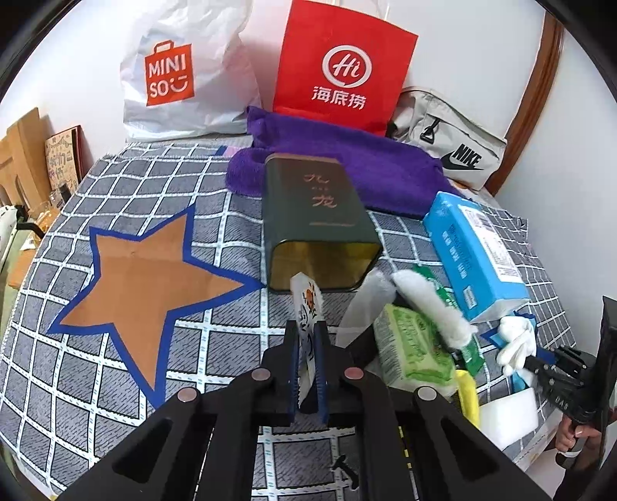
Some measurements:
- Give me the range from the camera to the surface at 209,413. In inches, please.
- 2.4 in
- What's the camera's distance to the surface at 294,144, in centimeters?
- 35.0 cm
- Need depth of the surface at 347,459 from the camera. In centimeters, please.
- 11.7 cm
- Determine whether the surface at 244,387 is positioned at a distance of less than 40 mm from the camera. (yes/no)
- No
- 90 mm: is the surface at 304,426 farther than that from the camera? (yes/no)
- Yes
